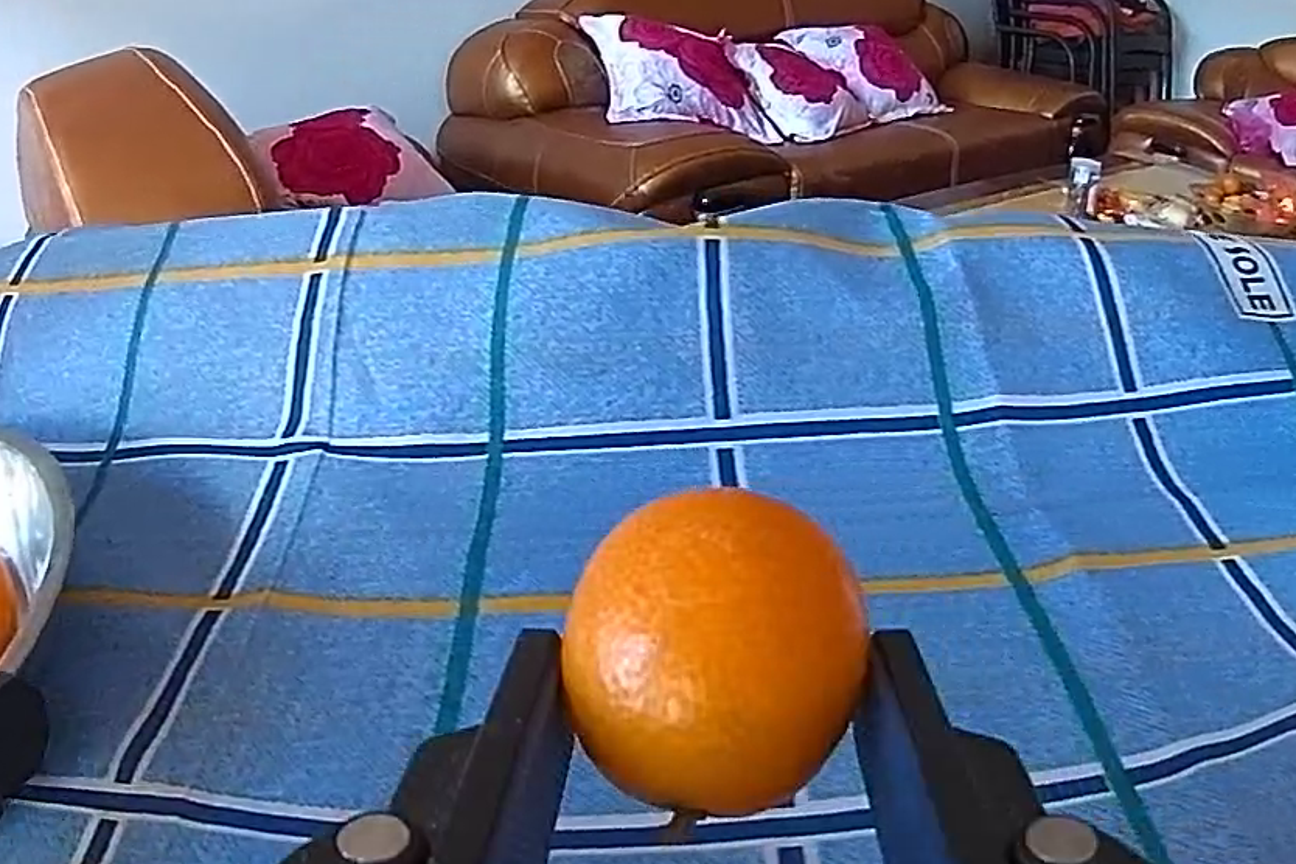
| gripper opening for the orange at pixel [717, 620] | 3.5 centimeters |
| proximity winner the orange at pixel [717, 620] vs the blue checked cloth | the orange |
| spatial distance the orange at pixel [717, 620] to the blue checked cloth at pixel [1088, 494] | 24.5 centimeters |
